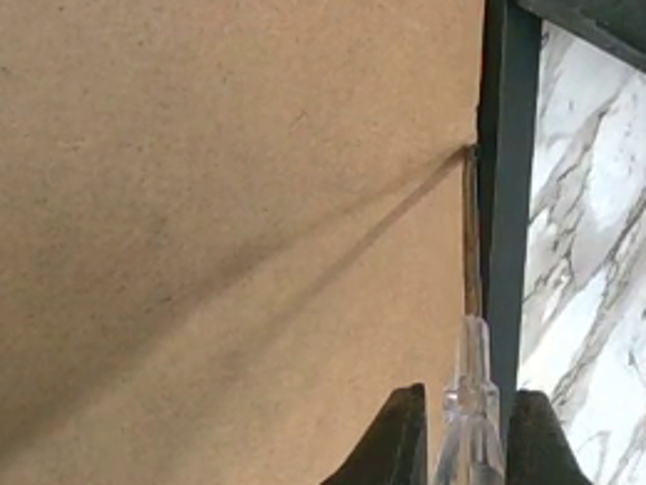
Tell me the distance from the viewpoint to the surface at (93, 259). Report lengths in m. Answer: Around 0.147 m.
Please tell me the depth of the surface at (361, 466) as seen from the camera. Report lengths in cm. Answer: It's 10.9 cm away.
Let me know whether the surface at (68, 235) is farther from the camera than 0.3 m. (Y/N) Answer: N
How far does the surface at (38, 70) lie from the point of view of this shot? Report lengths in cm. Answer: It's roughly 13.3 cm from the lens.
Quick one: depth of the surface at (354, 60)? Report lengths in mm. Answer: Roughly 172 mm.
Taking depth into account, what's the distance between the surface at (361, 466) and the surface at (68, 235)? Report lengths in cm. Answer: 5.7 cm
